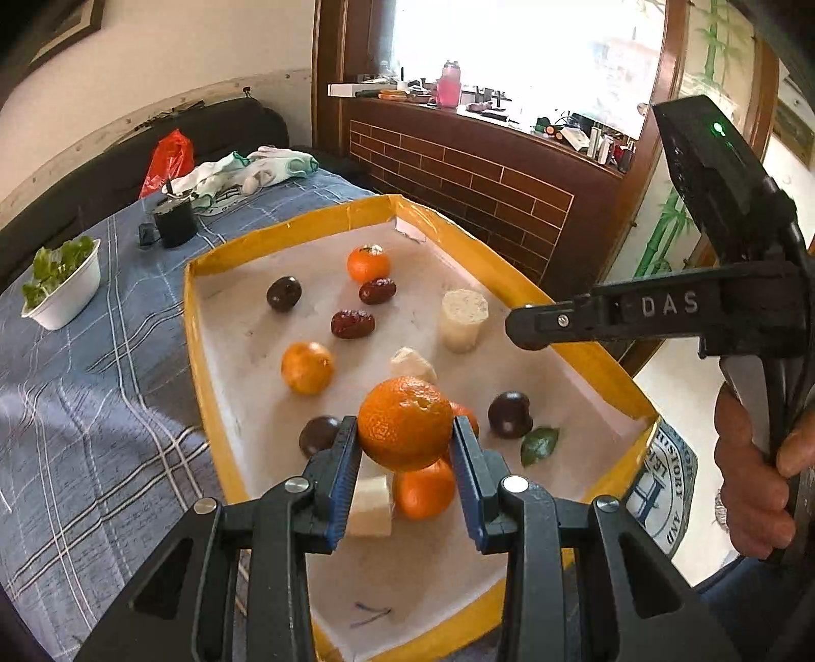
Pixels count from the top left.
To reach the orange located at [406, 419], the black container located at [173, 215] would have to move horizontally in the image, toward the right.
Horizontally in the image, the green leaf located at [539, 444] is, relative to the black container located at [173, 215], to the right.
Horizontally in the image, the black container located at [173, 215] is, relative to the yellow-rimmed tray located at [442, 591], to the left.
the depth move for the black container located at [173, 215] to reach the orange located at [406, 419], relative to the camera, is closer
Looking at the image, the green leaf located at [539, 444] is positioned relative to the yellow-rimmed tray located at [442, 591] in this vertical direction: up.
